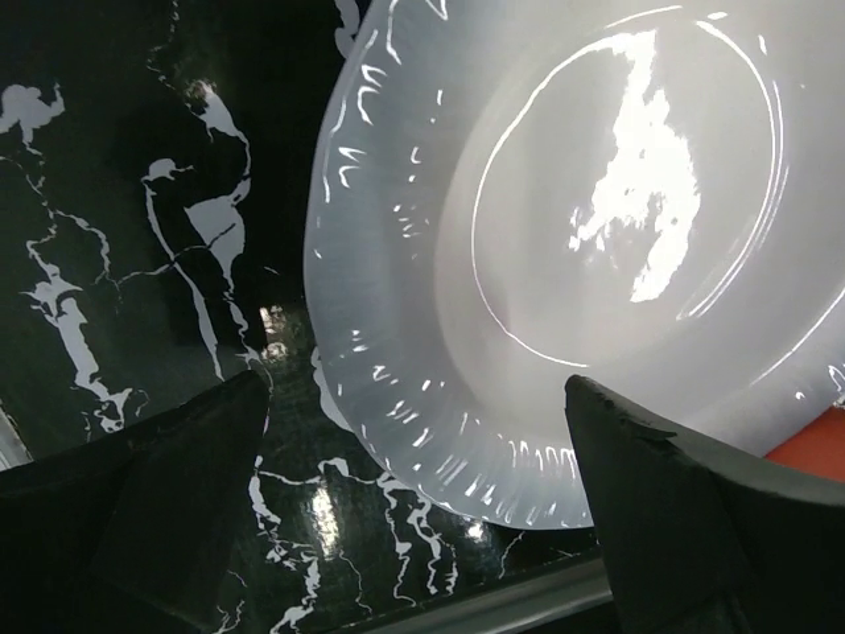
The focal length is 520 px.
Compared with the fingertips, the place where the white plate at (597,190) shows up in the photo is higher.
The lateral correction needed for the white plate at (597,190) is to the right.
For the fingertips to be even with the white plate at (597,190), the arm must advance 5.5cm.
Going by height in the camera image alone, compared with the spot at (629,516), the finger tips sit higher.
